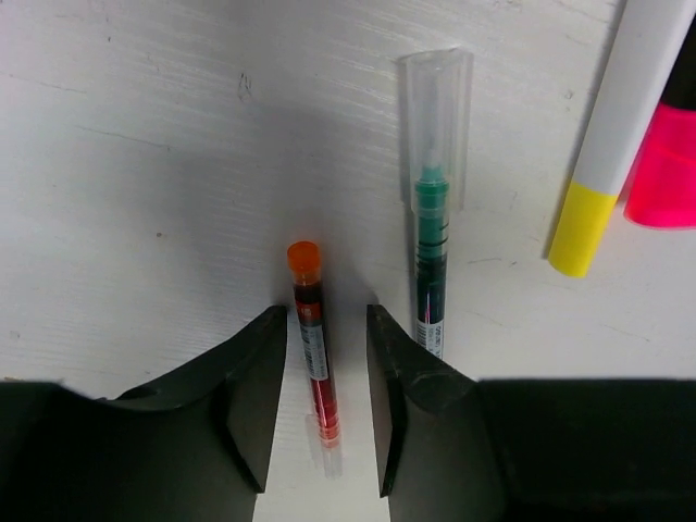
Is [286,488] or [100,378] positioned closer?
[100,378]

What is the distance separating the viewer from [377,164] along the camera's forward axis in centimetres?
11.5

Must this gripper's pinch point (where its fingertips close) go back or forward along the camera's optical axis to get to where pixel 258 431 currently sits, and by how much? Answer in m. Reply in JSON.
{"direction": "back", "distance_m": 0.045}

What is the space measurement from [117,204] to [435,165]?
0.089 m

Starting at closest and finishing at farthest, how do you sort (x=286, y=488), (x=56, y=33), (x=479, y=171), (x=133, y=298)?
(x=56, y=33), (x=479, y=171), (x=133, y=298), (x=286, y=488)

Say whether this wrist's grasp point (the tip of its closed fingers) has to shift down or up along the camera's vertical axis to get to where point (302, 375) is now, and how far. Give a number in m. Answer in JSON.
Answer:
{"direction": "down", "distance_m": 0.028}

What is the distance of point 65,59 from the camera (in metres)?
0.095

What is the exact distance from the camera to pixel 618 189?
11.2 cm

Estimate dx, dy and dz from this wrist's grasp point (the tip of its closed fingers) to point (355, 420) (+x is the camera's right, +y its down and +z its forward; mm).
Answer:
(12, 55, 47)

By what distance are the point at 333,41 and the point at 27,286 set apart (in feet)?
0.400

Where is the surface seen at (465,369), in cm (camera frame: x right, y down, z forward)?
(5.2, 4.3, 17.6)

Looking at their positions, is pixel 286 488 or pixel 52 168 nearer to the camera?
pixel 52 168

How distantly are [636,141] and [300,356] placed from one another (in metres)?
0.126

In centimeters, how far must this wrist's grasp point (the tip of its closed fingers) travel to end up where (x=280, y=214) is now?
4.2

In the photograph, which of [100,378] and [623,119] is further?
[100,378]

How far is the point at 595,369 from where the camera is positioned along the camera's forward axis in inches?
7.12

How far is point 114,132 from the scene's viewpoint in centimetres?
10.6

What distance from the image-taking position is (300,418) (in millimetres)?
194

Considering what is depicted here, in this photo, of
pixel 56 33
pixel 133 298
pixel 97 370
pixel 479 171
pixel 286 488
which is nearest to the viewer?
pixel 56 33

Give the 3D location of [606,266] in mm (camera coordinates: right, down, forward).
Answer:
(90, 1, 144)

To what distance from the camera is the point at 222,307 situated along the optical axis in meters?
0.147

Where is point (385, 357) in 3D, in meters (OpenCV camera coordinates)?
(0.010, 0.020, 0.095)

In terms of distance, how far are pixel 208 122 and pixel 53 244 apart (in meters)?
0.064

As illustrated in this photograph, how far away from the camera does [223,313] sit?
14.9 cm

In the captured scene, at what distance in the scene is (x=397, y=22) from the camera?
3.68 inches

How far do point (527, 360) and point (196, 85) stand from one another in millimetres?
157

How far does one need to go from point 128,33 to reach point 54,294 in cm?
9.0
